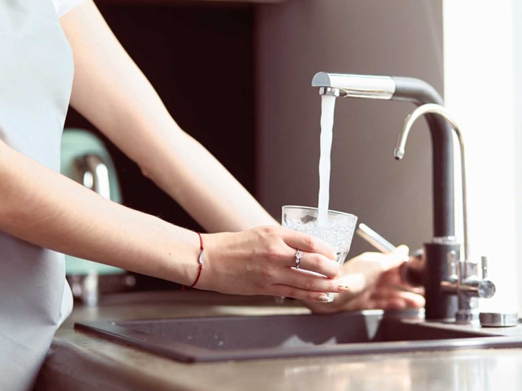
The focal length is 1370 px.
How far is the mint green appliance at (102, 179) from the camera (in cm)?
214.9
